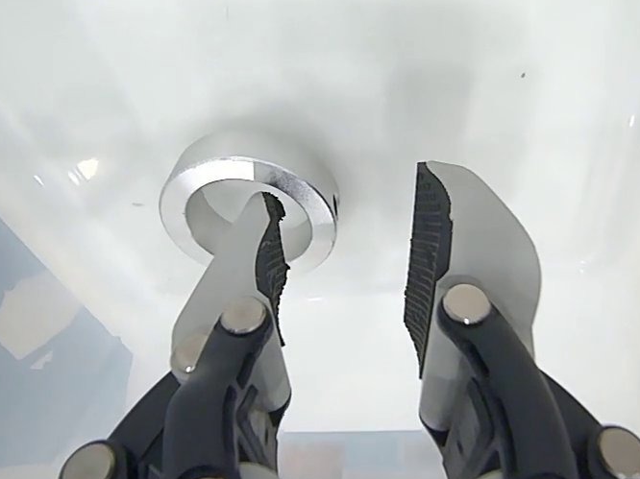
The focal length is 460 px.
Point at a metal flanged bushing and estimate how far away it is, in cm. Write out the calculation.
Pixel: (229, 166)
Opposite edges: (164, 189), (336, 208)
Apparent span = √((336 - 164)² + (208 - 189)²) = 173 px
True span ≈ 4.9 cm
Depth = focal length × true span / apparent span = 460 × 4.9 / 173 = 13.0 cm
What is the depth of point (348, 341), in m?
0.186
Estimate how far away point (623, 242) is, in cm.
15.6
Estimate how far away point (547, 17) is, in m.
0.105
